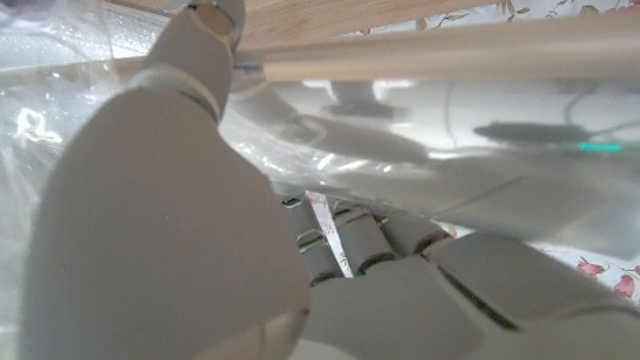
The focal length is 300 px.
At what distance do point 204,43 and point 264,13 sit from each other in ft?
1.83

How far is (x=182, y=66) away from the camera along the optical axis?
70 mm

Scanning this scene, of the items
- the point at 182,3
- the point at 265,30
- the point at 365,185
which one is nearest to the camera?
the point at 365,185

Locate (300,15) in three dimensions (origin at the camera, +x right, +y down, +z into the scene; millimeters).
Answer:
(-40, -276, 582)

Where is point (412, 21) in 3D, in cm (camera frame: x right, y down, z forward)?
(16.0, -25.8, 59.1)

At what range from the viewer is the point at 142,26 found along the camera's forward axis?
21.39 inches

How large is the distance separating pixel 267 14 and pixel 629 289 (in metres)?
0.67

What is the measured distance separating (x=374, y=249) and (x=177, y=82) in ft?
0.23

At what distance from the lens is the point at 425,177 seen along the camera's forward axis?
0.09 m

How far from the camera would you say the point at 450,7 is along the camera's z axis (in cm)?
54.2

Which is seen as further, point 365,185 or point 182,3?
point 182,3

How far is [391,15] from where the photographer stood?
576mm

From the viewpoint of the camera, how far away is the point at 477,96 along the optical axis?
0.08 meters

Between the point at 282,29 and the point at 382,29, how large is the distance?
0.20 m

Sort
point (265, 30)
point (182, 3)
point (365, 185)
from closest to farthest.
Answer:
point (365, 185), point (182, 3), point (265, 30)

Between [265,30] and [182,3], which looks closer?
[182,3]

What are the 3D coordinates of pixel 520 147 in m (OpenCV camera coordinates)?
(0.048, -0.007, 0.083)

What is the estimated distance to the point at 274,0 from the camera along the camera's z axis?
52.6 centimetres

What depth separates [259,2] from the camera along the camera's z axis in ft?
1.74

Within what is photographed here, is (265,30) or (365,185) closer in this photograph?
(365,185)

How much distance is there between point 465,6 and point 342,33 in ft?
0.72

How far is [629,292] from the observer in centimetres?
44.8

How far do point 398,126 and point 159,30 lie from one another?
24.57 inches
